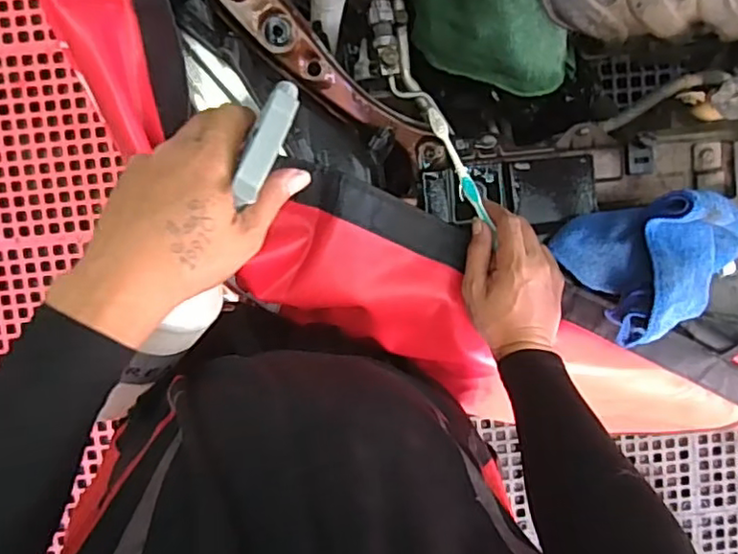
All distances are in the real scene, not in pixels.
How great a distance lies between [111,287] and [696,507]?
4.670ft

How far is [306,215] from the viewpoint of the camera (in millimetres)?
576

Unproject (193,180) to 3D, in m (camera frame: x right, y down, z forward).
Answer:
(-0.100, -0.055, 0.364)

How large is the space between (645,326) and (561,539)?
0.215 m

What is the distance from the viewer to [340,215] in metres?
0.568

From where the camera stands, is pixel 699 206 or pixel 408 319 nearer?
pixel 699 206

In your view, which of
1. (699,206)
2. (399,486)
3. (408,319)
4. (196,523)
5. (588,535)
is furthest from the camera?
(408,319)

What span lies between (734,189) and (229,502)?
0.596 m

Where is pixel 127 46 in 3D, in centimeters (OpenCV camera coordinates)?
(-20.0, -19.1, 53.6)

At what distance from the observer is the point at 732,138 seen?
652mm

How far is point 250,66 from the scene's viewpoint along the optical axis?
55.7 cm

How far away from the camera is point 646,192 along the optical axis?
0.654 meters

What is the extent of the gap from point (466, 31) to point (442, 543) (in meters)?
0.545

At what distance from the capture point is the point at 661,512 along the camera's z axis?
397 mm

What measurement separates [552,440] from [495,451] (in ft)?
0.625

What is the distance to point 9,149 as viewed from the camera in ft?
4.393

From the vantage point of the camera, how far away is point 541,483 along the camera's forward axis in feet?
1.556

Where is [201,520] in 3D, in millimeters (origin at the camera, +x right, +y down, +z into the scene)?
(-80, 118, 300)

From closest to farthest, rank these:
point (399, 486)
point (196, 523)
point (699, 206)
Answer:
point (196, 523) → point (399, 486) → point (699, 206)

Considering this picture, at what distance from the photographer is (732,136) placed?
65.2 cm

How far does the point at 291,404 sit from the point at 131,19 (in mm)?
363

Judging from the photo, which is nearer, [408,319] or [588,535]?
[588,535]

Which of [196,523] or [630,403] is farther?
[630,403]
